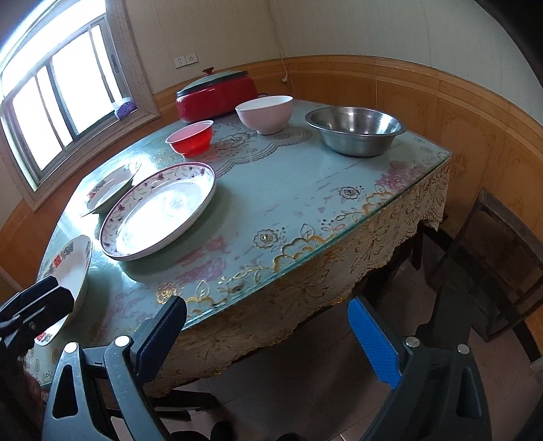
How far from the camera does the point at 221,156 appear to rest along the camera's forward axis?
1.284 ft

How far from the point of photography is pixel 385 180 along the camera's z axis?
0.251 metres

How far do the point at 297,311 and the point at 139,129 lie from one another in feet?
5.198

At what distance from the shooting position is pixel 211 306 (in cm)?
18.1

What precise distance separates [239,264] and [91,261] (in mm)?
275

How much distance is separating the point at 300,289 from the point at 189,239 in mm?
145

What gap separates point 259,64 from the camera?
4.127 ft

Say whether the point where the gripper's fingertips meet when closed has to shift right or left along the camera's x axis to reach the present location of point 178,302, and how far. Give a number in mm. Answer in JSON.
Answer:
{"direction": "left", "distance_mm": 48}

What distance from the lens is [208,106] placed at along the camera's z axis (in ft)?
1.975

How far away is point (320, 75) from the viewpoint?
1150mm

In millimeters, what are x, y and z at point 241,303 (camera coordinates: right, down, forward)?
(-23, 60, 185)

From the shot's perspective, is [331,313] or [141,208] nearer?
[141,208]

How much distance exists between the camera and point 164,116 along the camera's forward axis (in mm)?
1206

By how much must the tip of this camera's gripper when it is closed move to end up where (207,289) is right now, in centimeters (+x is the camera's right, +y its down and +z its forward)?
(-5.9, 1.4, 6.5)

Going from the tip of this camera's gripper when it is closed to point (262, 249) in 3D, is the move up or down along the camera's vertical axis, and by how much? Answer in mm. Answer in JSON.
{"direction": "up", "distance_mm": 24}

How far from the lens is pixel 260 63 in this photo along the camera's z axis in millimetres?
1255

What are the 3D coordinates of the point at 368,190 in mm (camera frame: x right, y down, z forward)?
(131, -61, 244)

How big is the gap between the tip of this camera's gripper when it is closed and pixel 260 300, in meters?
0.074

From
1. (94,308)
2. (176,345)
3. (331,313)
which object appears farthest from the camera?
(331,313)

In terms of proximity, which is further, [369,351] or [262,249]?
[262,249]

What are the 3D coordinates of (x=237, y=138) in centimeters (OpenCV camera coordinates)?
(-7.0, -23.1, 44.6)

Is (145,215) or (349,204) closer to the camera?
(349,204)

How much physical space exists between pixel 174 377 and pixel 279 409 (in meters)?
0.690

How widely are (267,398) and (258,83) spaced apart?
2.037 metres

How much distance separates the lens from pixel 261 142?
15.77 inches

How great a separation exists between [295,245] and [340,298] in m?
0.171

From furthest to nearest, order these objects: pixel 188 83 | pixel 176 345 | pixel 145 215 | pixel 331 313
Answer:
1. pixel 188 83
2. pixel 331 313
3. pixel 145 215
4. pixel 176 345
